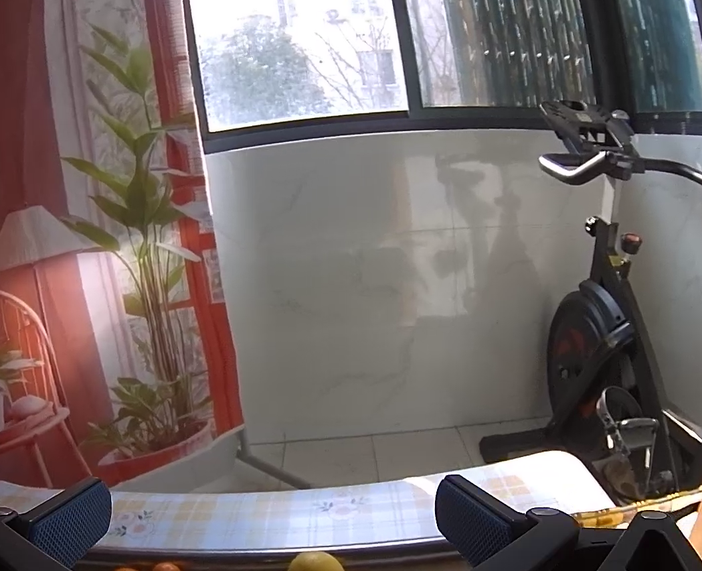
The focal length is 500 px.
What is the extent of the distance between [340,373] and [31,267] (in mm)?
1006

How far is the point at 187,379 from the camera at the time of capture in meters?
1.257

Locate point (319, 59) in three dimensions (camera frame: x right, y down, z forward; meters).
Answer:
(-0.079, -0.745, 1.529)

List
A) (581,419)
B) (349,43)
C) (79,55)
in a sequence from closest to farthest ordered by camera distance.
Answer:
1. (79,55)
2. (581,419)
3. (349,43)

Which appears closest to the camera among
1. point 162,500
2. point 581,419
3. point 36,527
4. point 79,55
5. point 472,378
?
point 36,527

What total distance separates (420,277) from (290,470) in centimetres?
73.4

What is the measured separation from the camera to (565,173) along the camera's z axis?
0.919 meters

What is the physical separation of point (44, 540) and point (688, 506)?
67.8cm

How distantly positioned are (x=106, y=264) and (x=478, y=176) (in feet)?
3.601

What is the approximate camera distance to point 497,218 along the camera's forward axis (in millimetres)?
1538

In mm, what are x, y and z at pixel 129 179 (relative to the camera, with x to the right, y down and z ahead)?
(-519, -270, 1102)

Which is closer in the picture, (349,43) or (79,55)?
(79,55)

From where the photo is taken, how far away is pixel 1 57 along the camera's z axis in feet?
2.700

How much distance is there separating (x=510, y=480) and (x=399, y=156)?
1081 mm

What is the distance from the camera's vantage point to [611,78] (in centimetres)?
154.0

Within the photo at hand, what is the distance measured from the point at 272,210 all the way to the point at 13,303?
0.803m

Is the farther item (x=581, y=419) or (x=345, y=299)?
(x=345, y=299)

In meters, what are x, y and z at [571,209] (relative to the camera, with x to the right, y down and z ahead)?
(0.727, -0.267, 1.524)

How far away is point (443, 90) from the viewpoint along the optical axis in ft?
5.239

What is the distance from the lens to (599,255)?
1184 millimetres

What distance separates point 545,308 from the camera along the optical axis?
1.605m

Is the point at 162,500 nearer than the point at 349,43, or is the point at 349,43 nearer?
the point at 162,500

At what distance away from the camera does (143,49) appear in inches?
42.99
